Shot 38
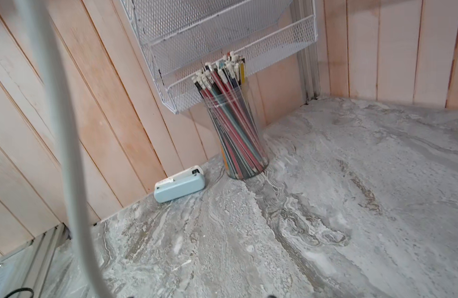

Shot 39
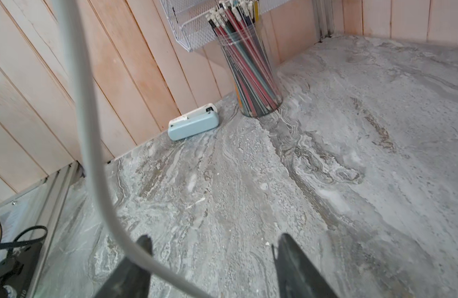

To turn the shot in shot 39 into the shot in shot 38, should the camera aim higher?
Yes

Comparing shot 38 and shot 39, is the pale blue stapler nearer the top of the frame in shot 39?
Yes

